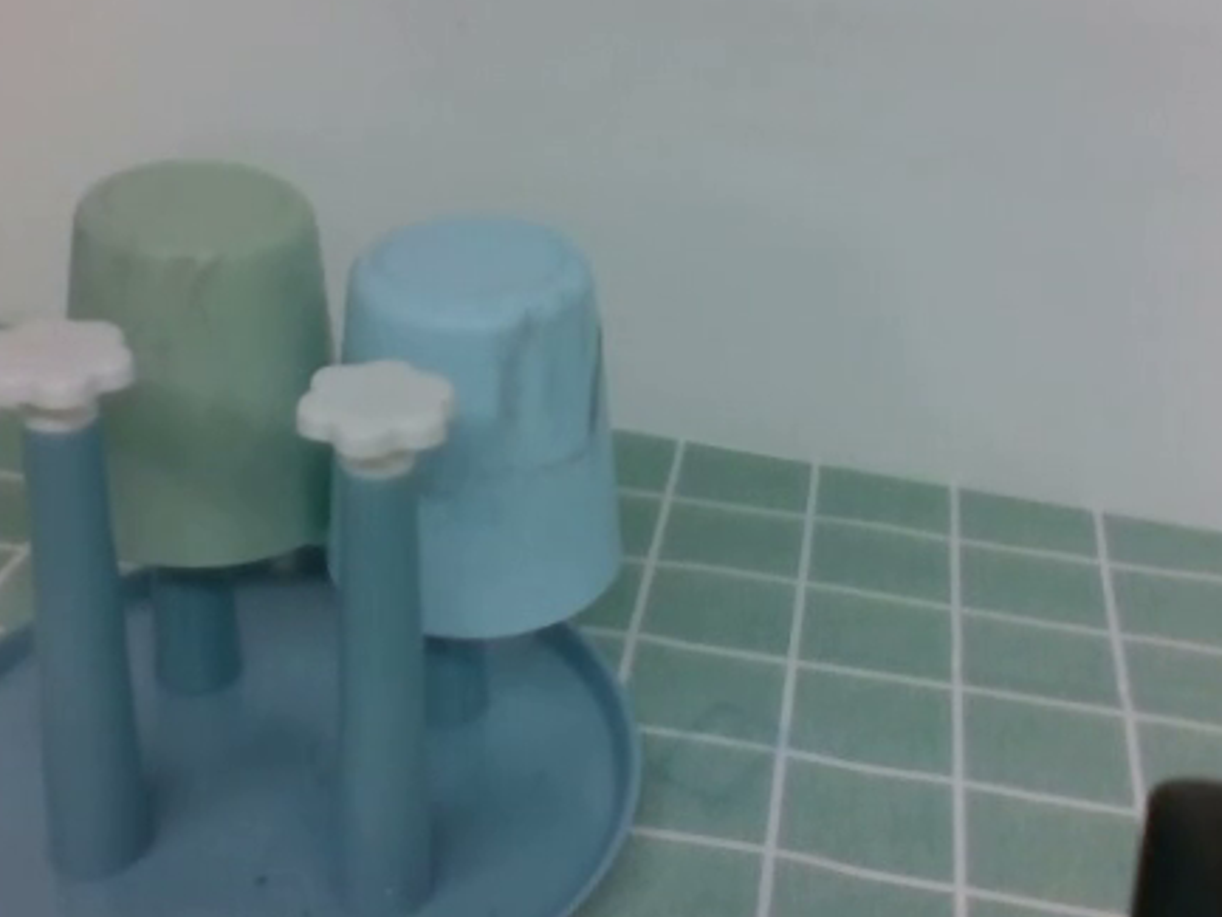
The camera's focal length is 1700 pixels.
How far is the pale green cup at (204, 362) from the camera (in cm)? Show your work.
Real size: about 8.4 cm
Edge pixels: (181, 162), (228, 566)
Size in the image = sqrt((228 - 181)^2 + (566 - 162)^2) = 407 px
Depth = focal length * real size / size in the image = 1700 * 8.4 / 407 = 35.1 cm
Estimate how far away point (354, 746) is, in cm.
32.7
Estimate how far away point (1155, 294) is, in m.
0.453
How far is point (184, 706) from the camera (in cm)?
38.3
